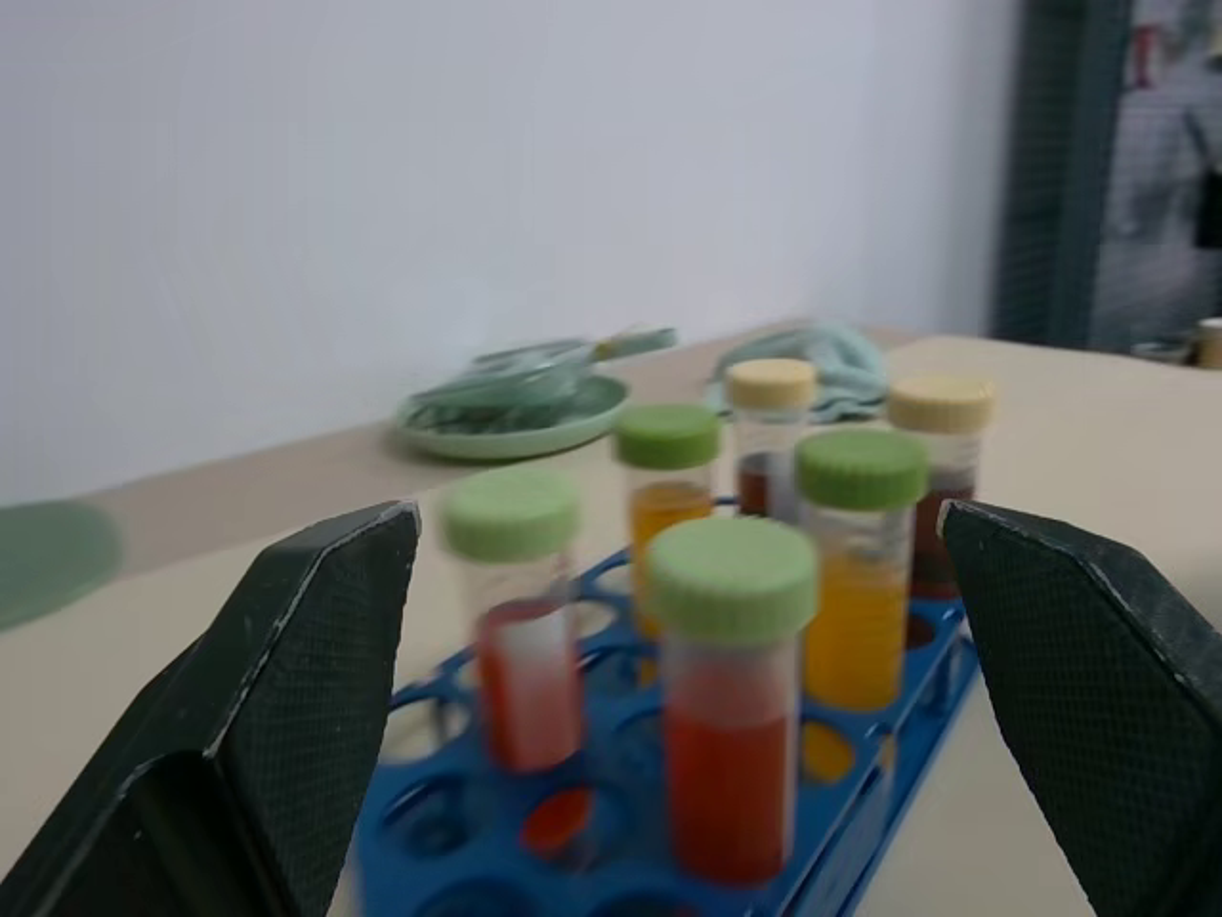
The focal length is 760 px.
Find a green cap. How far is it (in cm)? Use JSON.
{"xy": [732, 581], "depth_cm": 13.9}
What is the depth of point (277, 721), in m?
0.06
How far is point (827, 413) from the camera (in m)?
0.61
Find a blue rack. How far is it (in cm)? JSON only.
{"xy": [440, 851], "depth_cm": 18.3}
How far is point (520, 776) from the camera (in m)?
0.20
